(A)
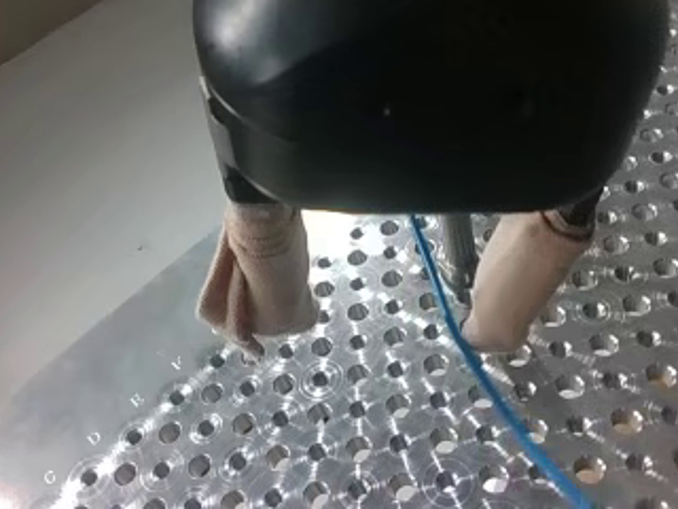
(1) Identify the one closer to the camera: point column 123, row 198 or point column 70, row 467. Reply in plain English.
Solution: point column 70, row 467
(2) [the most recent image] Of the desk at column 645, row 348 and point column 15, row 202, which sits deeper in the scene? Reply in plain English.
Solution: I think point column 15, row 202.
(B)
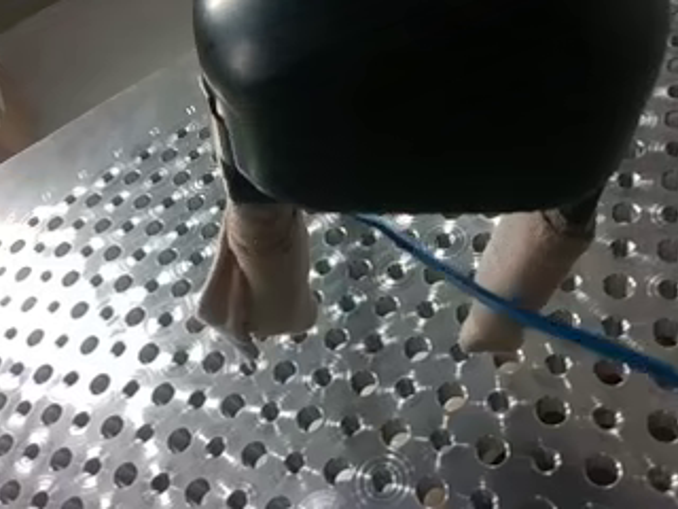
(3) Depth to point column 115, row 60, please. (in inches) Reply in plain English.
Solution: Close to 71.9 inches.
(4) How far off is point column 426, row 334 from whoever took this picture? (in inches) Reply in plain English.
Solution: Estimated at 8.0 inches.
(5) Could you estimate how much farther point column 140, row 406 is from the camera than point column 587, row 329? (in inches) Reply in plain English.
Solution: The gap is 1.5 inches.
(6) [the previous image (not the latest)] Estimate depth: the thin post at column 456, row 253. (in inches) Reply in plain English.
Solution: Depth: 9.3 inches.
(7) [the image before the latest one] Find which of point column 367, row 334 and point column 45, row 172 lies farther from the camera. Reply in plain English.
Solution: Point column 45, row 172 is deeper.
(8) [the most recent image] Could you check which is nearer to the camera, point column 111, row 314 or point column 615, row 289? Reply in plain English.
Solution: Point column 615, row 289 is the nearer one.
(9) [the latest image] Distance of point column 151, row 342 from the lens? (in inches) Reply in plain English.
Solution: About 9.4 inches.
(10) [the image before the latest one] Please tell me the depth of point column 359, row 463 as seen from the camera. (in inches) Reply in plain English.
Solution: Depth: 8.2 inches.
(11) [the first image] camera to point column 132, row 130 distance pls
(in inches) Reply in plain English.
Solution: It's about 66.0 inches away.
